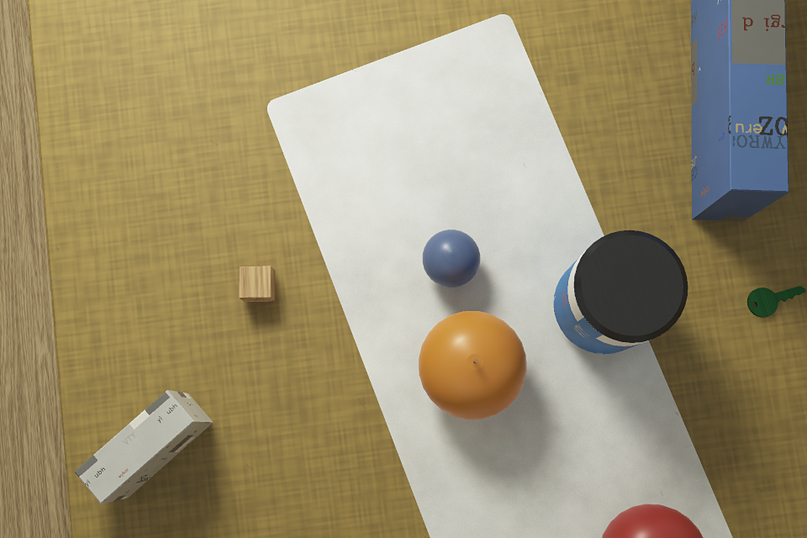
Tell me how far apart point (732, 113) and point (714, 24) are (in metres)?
0.083

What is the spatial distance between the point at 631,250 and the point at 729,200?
9.8 cm

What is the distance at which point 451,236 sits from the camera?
2.481 feet

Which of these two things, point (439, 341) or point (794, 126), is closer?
point (439, 341)

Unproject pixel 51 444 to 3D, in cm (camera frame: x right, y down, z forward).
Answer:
(-48.0, 23.9, 142.7)

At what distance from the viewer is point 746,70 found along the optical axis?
0.710 metres

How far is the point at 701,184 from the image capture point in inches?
30.34

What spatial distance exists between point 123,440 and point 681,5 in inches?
20.93

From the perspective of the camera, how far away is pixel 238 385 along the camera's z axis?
78.0 centimetres

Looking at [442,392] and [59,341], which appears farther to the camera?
[59,341]

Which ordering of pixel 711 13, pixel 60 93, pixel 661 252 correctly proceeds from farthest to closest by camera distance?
1. pixel 60 93
2. pixel 711 13
3. pixel 661 252

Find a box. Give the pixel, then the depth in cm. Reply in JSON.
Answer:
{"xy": [144, 446], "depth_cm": 70.6}

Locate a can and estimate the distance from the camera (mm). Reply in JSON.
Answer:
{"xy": [620, 292], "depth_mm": 676}

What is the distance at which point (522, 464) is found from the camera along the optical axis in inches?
30.26

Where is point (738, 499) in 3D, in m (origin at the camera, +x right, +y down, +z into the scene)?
(0.244, 0.168, 0.764)

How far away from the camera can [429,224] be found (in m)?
0.797

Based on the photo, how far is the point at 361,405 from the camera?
777mm

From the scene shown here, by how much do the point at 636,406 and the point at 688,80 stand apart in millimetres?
256

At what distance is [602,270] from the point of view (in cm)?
67.9
